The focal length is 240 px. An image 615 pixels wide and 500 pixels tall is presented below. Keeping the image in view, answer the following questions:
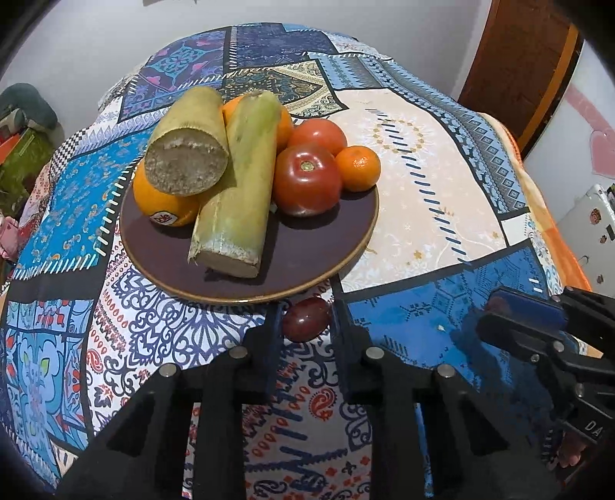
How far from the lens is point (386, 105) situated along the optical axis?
25.2cm

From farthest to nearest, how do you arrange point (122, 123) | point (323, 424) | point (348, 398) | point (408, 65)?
point (408, 65) > point (122, 123) > point (323, 424) > point (348, 398)

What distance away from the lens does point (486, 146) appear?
7.84 inches

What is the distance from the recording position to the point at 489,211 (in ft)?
0.572

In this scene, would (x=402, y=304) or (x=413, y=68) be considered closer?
(x=402, y=304)

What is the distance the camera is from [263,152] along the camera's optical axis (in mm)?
118

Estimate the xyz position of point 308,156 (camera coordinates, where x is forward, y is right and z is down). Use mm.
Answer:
(136, 0, -56)

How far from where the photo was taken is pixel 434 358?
11.6cm

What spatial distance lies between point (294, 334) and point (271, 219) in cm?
7.9

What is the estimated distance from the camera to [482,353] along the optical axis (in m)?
0.115

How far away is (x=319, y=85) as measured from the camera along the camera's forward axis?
30.0 centimetres

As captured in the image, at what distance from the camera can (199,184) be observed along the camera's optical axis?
0.092 meters

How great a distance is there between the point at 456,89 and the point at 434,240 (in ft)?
7.527

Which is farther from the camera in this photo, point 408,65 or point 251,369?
point 408,65

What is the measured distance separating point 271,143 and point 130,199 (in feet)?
0.380

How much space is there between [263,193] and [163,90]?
1.268ft

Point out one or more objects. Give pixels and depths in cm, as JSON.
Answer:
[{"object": "brown plate", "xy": [327, 265], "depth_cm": 12.6}, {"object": "small mandarin", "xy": [358, 167], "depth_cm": 15.3}, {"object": "sticker", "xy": [165, 219], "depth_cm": 12.1}, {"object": "small dark red fruit", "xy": [306, 318], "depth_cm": 11.7}, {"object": "patchwork cloth", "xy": [423, 185], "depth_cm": 19.0}]

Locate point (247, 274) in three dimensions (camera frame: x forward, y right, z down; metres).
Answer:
(0.112, -0.030, 0.013)
